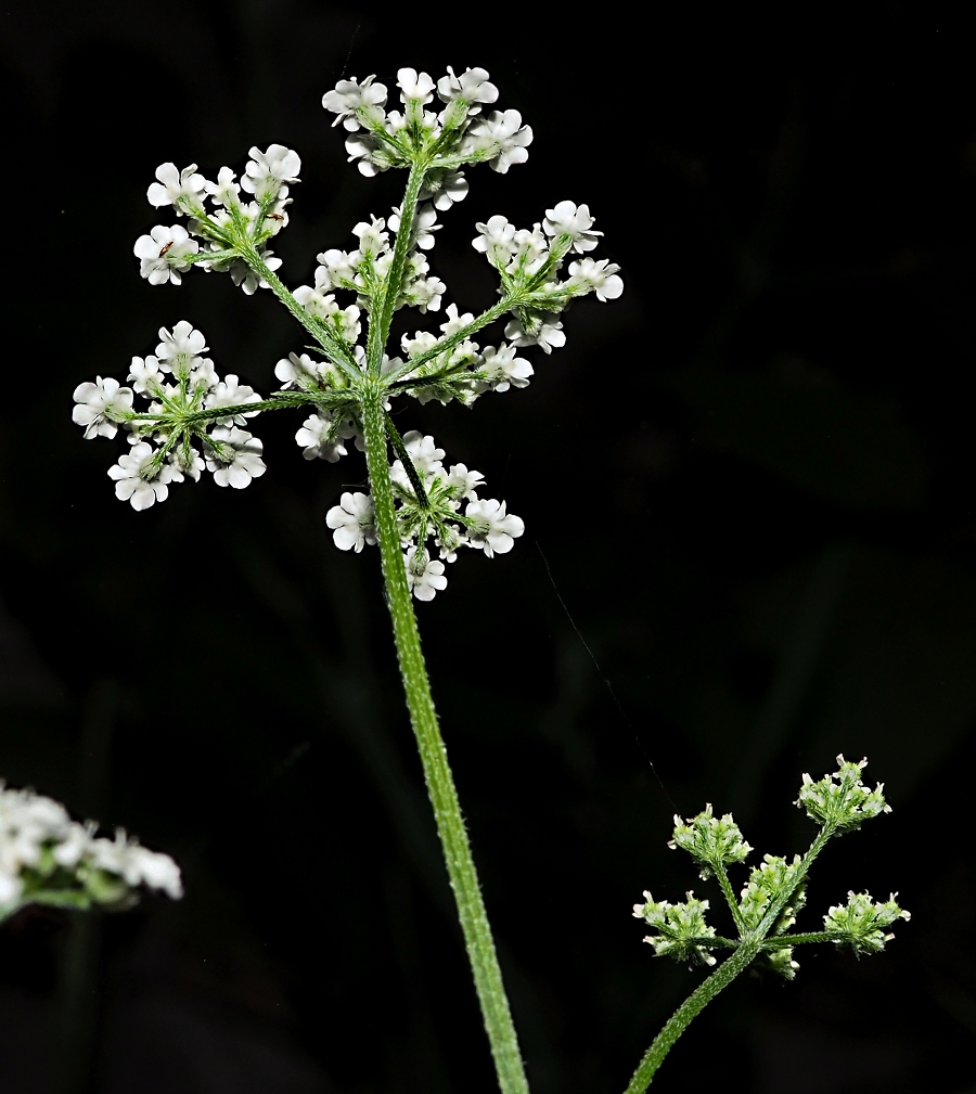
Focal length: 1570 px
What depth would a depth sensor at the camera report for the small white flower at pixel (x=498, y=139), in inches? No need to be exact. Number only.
3

